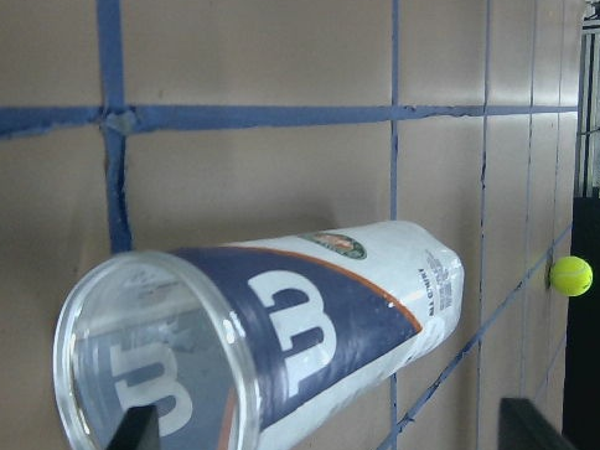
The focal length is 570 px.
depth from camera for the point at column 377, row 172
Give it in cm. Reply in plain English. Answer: Its depth is about 38.0 cm.
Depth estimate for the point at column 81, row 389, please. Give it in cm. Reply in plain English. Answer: Maybe 18.7 cm.
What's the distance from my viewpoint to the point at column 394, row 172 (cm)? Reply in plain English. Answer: 40.4 cm.
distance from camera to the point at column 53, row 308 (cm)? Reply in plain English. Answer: The point at column 53, row 308 sits about 18.0 cm away.
